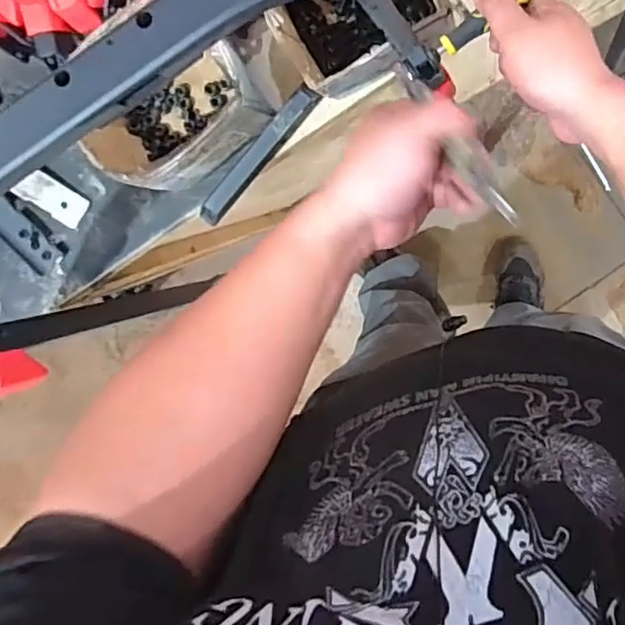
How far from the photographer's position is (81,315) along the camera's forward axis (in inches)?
30.77

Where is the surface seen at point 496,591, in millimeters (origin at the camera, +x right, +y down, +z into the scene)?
(82, 116, 267)

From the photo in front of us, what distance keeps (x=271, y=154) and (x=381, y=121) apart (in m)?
0.246

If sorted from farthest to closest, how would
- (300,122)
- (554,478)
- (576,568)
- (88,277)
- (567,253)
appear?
(567,253)
(88,277)
(300,122)
(554,478)
(576,568)

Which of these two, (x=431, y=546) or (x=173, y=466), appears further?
(x=173, y=466)

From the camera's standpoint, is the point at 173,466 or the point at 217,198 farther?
the point at 217,198

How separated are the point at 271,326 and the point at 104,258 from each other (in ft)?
1.270

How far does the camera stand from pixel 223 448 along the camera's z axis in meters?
0.369

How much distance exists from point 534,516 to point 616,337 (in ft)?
1.904

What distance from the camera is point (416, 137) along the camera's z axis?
0.373 m

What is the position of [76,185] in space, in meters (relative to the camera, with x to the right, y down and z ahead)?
(-0.235, -0.142, 0.689)

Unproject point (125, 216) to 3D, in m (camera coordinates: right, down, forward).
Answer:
(-0.187, -0.110, 0.689)

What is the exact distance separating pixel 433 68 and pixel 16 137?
0.903 ft

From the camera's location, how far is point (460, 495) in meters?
0.303

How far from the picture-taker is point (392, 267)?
4.030 feet

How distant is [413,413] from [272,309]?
10.4cm

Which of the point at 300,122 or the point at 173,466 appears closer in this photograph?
the point at 173,466

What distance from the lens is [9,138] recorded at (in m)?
0.338

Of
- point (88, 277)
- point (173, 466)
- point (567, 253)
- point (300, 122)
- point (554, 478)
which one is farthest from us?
point (567, 253)

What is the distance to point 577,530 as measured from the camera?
25.2 cm

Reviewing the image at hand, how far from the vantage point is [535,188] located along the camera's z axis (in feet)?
4.118

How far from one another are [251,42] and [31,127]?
0.329 meters

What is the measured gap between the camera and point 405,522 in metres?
0.305
